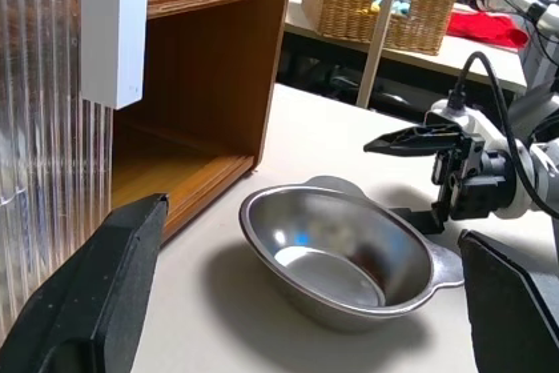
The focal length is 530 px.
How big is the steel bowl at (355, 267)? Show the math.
True span ≈ 13.3 cm
Opposite edges: (251, 196), (416, 308)
Span in the image = sqrt((416 - 251)^2 + (308 - 196)^2) = 199 px
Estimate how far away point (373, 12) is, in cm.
100.5
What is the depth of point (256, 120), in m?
0.464
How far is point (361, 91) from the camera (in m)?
0.904
